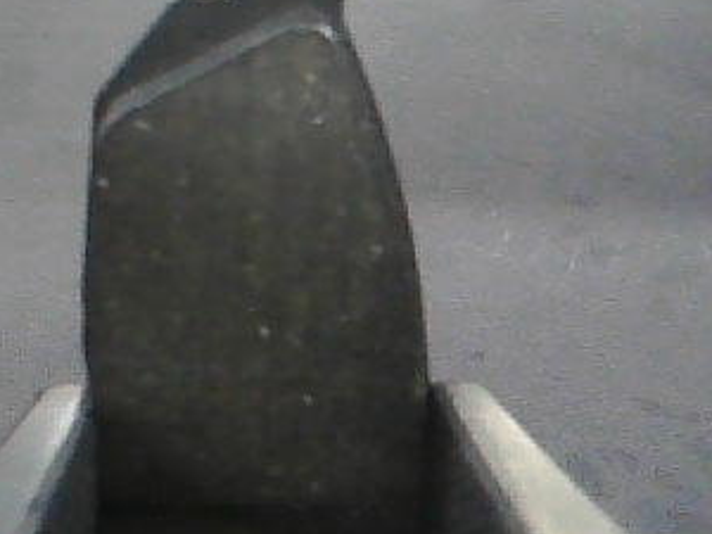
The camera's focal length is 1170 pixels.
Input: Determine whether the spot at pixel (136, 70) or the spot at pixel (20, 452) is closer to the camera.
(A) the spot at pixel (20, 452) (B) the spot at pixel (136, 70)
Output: (A) the spot at pixel (20, 452)
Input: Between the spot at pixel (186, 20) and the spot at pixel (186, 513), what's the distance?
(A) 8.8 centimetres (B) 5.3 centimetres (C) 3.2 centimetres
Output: (B) 5.3 centimetres
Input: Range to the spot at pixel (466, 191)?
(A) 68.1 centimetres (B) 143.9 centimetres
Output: (A) 68.1 centimetres
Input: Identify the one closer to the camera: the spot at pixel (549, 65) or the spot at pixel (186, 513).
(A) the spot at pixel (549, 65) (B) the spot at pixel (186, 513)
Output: (B) the spot at pixel (186, 513)
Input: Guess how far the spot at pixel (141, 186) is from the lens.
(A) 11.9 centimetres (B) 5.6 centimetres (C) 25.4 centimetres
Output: (A) 11.9 centimetres
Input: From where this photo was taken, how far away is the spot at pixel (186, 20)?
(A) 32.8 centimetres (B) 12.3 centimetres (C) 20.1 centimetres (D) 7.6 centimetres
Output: (B) 12.3 centimetres
